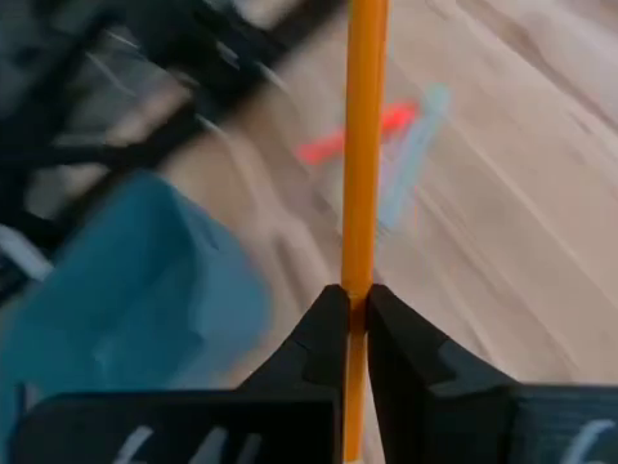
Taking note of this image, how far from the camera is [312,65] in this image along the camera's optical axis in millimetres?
537

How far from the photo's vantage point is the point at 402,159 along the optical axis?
41.9cm

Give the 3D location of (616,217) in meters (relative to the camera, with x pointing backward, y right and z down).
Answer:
(-0.308, 0.232, -0.011)

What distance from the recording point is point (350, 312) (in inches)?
3.72

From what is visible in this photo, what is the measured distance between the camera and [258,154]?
0.529 meters

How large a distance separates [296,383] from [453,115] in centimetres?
40.1

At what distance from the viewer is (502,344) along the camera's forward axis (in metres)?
0.317

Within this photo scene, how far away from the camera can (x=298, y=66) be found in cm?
54.9

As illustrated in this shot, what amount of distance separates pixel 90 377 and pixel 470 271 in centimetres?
45.3

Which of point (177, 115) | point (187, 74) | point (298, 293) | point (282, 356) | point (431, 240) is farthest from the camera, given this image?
point (177, 115)

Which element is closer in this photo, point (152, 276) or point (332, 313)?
point (332, 313)

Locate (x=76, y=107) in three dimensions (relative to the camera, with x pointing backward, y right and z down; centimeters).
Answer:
(-93.7, -51.7, -27.7)

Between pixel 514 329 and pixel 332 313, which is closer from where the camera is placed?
pixel 332 313

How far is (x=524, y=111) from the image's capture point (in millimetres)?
373

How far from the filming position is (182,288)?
0.506 m

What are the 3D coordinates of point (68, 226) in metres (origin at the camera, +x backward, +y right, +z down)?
(-0.671, -0.382, -0.009)

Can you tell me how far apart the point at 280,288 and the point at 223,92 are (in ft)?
0.959

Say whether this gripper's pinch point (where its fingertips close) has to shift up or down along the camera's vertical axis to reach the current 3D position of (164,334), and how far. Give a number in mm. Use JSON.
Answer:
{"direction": "down", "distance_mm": 102}

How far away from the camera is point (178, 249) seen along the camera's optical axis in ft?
1.666

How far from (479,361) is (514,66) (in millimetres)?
409

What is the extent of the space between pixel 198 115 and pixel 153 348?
31.8 cm

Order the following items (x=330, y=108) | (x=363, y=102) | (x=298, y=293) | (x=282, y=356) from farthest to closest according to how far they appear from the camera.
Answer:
(x=330, y=108) → (x=298, y=293) → (x=363, y=102) → (x=282, y=356)

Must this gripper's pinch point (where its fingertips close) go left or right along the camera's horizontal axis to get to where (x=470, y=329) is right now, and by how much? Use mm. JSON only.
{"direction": "right", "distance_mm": 117}

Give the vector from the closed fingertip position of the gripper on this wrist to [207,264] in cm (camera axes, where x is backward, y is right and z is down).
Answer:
(-23.6, -9.6, 0.8)

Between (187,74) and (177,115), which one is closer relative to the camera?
(187,74)

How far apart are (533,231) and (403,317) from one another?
0.299 meters

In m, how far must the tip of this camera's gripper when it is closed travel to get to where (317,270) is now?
0.316
